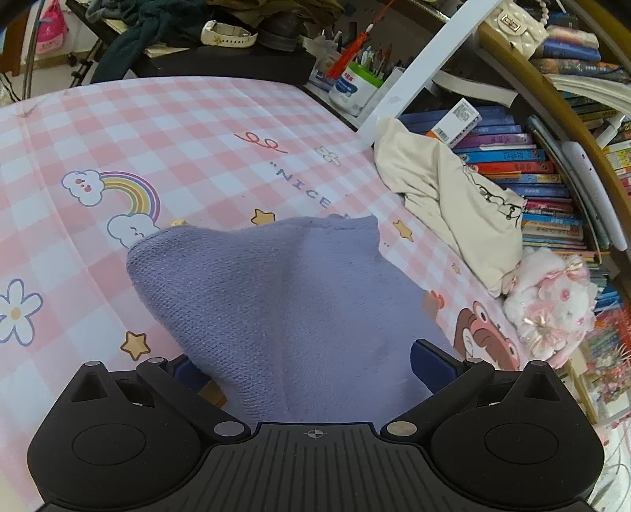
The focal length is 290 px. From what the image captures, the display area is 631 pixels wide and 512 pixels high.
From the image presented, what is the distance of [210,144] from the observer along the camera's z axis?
25.7cm

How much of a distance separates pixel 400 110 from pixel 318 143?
18.5 cm

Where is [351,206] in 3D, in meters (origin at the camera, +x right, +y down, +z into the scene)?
(0.039, -0.074, 0.329)

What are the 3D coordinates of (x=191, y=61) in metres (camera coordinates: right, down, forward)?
(-0.182, -0.306, 0.320)

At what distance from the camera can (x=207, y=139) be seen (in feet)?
0.85

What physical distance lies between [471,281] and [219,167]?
1.267ft

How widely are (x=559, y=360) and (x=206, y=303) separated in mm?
607

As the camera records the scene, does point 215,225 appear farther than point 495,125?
No

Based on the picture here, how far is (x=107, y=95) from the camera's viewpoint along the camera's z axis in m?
0.21

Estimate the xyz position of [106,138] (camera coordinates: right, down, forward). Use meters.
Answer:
(-0.182, -0.116, 0.188)

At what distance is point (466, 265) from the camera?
435 mm

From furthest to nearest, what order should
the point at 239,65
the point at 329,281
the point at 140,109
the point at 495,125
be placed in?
1. the point at 495,125
2. the point at 239,65
3. the point at 140,109
4. the point at 329,281

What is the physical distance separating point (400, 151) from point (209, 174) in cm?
33.0

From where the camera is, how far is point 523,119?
0.40m

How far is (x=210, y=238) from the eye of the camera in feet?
0.39

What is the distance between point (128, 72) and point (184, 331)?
0.44 metres

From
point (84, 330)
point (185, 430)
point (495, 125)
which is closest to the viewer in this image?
point (185, 430)

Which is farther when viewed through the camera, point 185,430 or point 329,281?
point 329,281

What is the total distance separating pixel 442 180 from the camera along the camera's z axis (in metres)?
0.43

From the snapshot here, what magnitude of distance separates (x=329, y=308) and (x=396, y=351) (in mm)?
61

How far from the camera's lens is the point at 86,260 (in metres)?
0.14

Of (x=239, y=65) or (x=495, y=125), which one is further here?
(x=495, y=125)

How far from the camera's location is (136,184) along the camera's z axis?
184 mm
